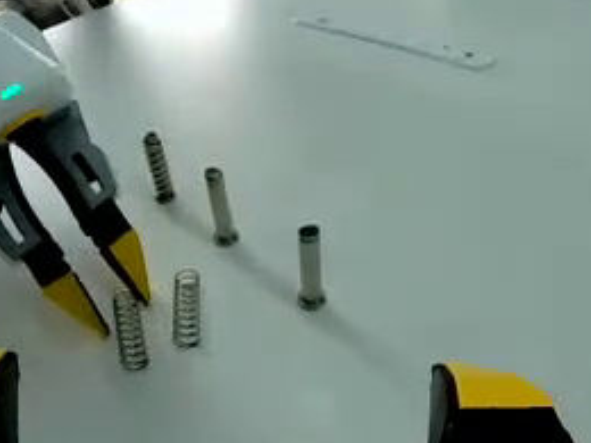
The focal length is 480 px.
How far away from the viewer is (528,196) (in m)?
0.35

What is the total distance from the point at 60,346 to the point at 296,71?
39.9 cm

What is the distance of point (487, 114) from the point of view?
44.4cm

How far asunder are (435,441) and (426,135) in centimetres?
33.2

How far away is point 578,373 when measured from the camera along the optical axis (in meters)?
0.24

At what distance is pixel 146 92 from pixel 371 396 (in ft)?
1.41

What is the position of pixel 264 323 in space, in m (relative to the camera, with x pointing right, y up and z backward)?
(-0.017, -0.061, -0.284)

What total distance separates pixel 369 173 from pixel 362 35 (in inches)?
12.20

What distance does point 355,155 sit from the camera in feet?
1.34

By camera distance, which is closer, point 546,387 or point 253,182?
point 546,387

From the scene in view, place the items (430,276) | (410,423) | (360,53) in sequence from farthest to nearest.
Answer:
(360,53) > (430,276) > (410,423)

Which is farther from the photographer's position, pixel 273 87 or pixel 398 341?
pixel 273 87

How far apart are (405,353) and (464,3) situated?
0.65 m

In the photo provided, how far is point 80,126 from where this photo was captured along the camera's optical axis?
25.8 centimetres

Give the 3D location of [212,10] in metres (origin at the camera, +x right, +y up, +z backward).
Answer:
(-0.134, 0.356, -0.751)

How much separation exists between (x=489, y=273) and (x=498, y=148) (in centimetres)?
15.0

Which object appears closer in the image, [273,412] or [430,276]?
[273,412]

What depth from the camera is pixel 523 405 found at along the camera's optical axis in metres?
0.13

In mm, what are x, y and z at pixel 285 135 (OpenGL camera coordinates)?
(-9, 79, -439)

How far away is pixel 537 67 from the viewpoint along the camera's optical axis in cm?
51.9

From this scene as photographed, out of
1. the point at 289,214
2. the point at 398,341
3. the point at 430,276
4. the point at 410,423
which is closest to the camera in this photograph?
the point at 410,423

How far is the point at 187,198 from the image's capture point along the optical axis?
37.6cm

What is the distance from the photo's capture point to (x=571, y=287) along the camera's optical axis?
0.927 ft
